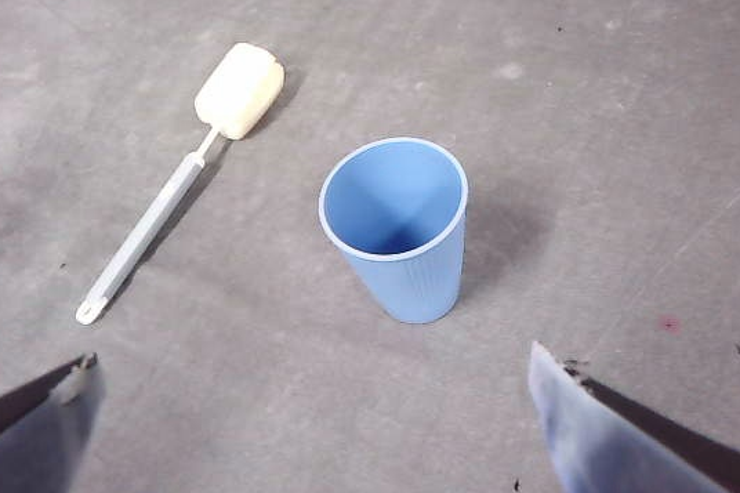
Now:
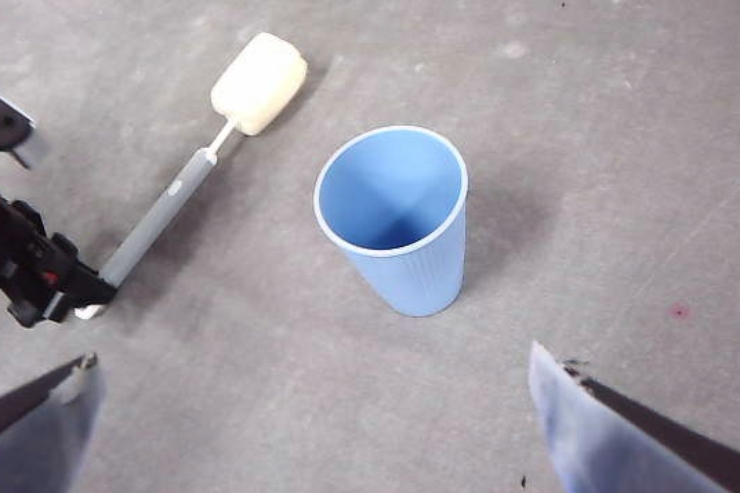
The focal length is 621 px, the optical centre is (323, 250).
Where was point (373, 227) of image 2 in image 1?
[375, 234]
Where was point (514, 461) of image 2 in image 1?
[507, 466]
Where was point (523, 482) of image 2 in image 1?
[516, 486]
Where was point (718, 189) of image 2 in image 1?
[706, 208]
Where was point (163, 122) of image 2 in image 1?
[168, 131]
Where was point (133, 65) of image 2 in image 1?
[139, 76]
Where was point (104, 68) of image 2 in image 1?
[110, 78]
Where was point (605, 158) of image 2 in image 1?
[598, 175]
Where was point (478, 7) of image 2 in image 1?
[477, 29]
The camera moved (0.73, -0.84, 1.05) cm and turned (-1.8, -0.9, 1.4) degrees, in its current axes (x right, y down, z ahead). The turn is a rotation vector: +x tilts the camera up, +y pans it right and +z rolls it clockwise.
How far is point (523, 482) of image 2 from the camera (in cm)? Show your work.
Match in image 1: (516, 486)
Lens distortion: small
With the camera's turn undone = (516, 486) rotated by (1.8, 0.9, -1.4) degrees = (530, 460)
Disparity in y = 460 - 482 = -22 px
Pixels from centre = 460 - 250 = 210 px
Depth = (focal length * move down - pixels from centre * move ahead) / disparity = (621 * (-0.84) - 210 * 1.05) / (-22) = (-521.64 - 220.5) / (-22) = -742.14 / (-22) = 33.7 cm
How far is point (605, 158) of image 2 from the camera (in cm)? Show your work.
Match in image 1: (598, 175)
Lens distortion: small
With the camera's turn undone = (598, 175) rotated by (1.8, 0.9, -1.4) degrees = (609, 148)
Disparity in y = 148 - 158 = -10 px
Pixels from centre = 148 - 250 = -102 px
Depth = (focal length * move down - pixels from centre * move ahead) / disparity = (621 * (-0.84) - (-102) * 1.05) / (-10) = (-521.64 - (-107.1)) / (-10) = -414.54 / (-10) = 41.5 cm
